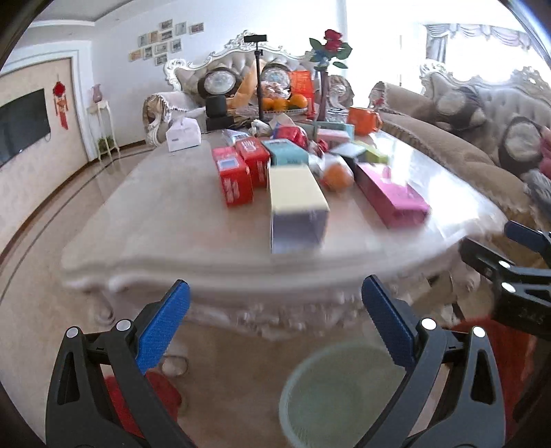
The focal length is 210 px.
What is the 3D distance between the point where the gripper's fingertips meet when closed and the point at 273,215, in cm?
5.1

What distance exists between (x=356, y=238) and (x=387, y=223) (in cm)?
4.6

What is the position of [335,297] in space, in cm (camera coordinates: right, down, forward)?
(5.5, 6.7, 17.9)

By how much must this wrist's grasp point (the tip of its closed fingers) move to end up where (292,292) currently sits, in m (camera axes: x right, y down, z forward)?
(0.016, 0.025, 0.047)

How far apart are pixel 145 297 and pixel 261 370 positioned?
1.519ft

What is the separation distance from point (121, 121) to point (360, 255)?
3798mm

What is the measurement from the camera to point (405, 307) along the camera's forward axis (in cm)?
7.5

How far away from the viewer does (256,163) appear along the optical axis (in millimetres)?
271

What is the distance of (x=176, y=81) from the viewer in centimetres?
165.2

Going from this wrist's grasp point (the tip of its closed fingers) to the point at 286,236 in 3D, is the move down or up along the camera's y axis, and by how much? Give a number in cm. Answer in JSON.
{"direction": "up", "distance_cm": 2.4}

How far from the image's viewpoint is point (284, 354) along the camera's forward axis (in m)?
0.530

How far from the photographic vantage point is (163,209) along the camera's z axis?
26.7 centimetres

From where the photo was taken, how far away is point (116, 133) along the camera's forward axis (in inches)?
99.58

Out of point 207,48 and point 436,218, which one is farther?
point 207,48

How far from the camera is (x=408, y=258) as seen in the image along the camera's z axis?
18.6cm

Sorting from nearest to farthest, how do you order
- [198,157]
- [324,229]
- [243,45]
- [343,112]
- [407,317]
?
[407,317]
[324,229]
[198,157]
[343,112]
[243,45]

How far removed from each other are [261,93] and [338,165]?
529 mm

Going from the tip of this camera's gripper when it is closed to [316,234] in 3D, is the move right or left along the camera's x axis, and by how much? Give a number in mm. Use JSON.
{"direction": "right", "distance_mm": 37}

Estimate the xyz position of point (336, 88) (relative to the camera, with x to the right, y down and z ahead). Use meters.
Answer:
(0.470, -1.024, 1.321)

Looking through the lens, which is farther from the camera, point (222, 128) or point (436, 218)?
point (222, 128)

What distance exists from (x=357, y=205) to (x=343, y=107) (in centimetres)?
152.4

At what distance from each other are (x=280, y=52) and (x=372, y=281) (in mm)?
2381

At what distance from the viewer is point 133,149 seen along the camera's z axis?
273.9cm

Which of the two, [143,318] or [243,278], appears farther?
[243,278]

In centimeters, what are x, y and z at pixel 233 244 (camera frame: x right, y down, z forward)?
(-4.1, 2.1, 20.7)

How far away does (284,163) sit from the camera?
270mm

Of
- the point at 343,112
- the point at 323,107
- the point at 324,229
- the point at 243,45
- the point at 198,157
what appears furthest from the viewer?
the point at 243,45
